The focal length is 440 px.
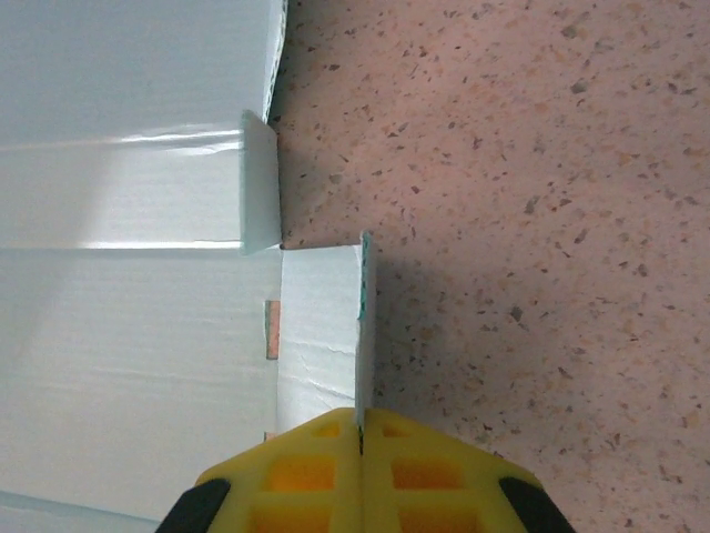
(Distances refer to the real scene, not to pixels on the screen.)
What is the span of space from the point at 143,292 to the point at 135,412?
0.046 m

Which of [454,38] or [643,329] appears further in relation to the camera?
[454,38]

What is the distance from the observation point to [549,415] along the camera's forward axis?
12.2 centimetres

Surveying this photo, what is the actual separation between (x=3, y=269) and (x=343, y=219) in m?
0.162

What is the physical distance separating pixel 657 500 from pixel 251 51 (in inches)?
7.49

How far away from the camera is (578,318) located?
12.2cm

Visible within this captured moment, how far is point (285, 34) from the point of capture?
156 millimetres

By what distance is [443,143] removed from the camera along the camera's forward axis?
0.136 meters

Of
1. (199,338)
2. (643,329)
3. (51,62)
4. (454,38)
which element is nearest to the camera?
(643,329)

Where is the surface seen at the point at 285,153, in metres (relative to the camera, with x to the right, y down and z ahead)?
(-0.025, -0.041, 0.153)

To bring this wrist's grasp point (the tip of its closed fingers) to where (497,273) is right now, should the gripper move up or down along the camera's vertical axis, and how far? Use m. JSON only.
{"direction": "up", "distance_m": 0.034}

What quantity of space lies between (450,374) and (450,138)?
73 millimetres

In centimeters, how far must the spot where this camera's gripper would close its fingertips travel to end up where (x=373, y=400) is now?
4.3

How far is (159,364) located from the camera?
16.4cm

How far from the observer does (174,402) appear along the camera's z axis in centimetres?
16.1

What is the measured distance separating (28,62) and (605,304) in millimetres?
253

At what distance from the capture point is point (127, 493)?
0.165 meters

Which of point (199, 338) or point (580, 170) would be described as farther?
point (199, 338)

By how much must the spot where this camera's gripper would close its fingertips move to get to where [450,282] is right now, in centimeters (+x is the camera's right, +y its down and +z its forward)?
(2.7, -3.1, 4.0)

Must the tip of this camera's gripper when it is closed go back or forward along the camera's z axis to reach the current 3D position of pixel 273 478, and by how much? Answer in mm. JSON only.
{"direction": "back", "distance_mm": 24}

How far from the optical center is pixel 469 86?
0.135 m

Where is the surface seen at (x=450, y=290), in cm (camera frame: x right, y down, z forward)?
(2.9, 0.6, 13.3)

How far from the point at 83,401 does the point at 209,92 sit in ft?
0.435

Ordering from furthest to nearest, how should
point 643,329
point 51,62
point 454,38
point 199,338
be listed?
point 51,62 > point 199,338 > point 454,38 > point 643,329

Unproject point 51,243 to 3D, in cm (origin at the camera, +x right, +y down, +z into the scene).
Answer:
(-13.1, -1.2, 18.5)

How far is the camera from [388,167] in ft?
0.463

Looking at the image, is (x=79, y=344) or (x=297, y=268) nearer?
(x=297, y=268)
